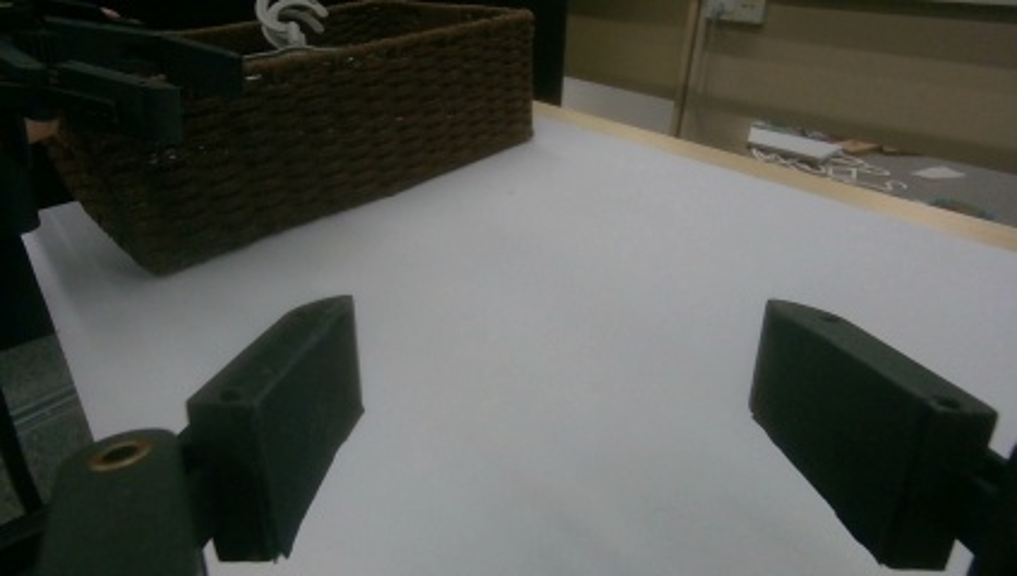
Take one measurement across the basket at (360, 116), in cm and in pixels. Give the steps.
Actual size ≈ 40.8 cm
Opposite edges: (87, 213), (531, 31)
Size in pixels = sqrt((531 - 87)^2 + (213 - 31)^2) = 480 px
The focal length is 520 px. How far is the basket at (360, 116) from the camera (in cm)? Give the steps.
Depth = focal length * actual size / size in pixels = 520 * 40.8 / 480 = 44.2 cm
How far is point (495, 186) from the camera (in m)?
0.465
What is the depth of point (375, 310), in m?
0.321
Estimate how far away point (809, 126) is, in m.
1.568
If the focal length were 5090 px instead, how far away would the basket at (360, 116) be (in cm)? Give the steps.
Depth = focal length * actual size / size in pixels = 5090 * 40.8 / 480 = 432.6 cm
